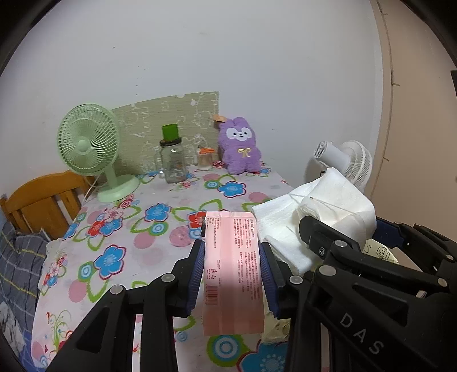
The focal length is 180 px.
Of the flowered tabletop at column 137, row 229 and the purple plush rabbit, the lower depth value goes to the flowered tabletop.
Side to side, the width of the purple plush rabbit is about 125 mm.
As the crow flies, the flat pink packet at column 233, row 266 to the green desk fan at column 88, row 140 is 474 mm.
